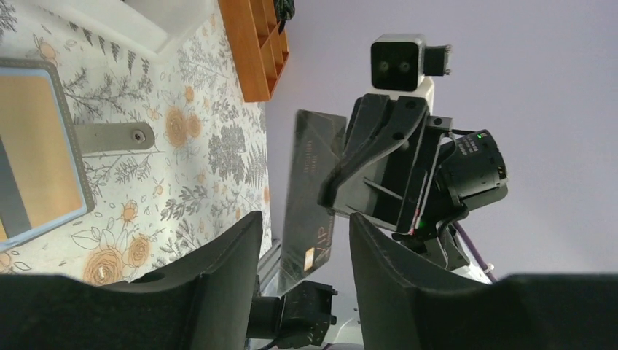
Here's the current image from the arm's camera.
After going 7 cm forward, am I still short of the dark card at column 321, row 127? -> no
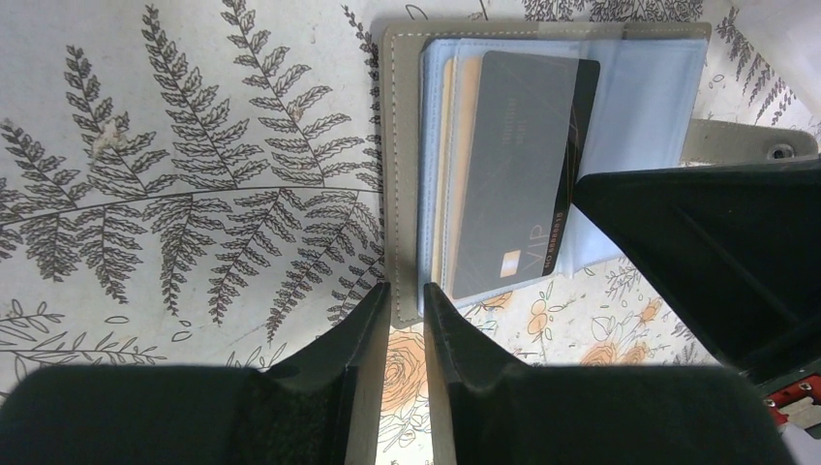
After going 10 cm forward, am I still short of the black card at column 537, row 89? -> no
